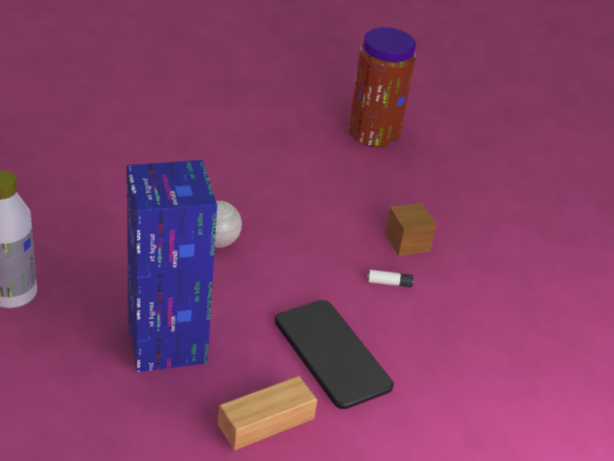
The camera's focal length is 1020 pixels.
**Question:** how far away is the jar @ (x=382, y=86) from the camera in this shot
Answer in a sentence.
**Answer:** Along the camera's viewing axis, the jar @ (x=382, y=86) is 130.4 cm out.

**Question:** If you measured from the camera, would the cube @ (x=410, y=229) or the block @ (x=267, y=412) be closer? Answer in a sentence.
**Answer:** In the depth comparison of the cube @ (x=410, y=229) and the block @ (x=267, y=412), the closer one is the block.

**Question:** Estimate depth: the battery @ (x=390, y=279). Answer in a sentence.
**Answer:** The battery @ (x=390, y=279) has a depth from the camera of 115.0 cm.

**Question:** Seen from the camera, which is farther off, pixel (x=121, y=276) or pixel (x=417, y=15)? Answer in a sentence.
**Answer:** Checking pixel (x=121, y=276) against pixel (x=417, y=15), the farther from the camera turns out to be pixel (x=417, y=15).

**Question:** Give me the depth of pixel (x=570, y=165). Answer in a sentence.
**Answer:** The depth of pixel (x=570, y=165) is 138.5 cm.

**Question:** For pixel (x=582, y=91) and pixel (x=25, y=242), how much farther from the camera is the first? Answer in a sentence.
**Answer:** The distance from the camera to pixel (x=582, y=91) exceeds that to pixel (x=25, y=242) by 51.3 cm.

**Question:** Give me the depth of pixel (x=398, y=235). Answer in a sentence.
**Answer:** Pixel (x=398, y=235) has a depth from the camera of 119.1 cm.

